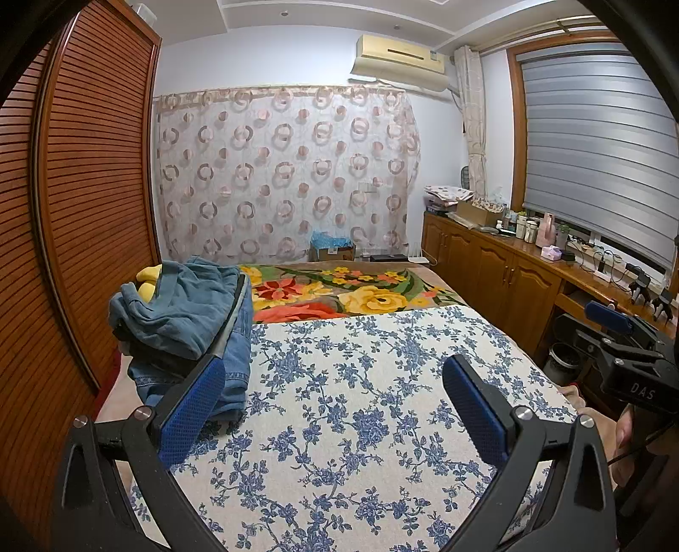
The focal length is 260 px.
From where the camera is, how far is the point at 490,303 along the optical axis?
5.276 feet

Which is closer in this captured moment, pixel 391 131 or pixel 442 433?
pixel 442 433

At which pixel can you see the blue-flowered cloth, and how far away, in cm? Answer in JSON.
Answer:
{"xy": [361, 404], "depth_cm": 35.8}

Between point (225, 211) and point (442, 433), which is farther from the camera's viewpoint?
point (225, 211)

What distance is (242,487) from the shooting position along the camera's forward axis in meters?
0.226

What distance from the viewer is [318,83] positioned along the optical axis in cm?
170.3

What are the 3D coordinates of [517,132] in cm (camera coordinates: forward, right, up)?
(141.0, 144.5, 121.3)

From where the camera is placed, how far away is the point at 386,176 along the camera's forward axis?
2124mm

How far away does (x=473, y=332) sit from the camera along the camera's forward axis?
1.697 feet

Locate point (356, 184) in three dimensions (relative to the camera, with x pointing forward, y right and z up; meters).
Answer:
(2.129, 0.202, 0.873)

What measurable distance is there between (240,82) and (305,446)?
2407 millimetres

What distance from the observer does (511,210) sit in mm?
1720

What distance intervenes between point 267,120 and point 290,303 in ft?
5.170

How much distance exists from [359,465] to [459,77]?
107.42 inches

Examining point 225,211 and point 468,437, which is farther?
point 225,211

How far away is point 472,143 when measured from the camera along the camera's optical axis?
1821mm

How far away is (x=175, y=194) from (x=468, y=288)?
2.507 metres

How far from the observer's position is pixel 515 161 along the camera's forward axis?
5.036 feet
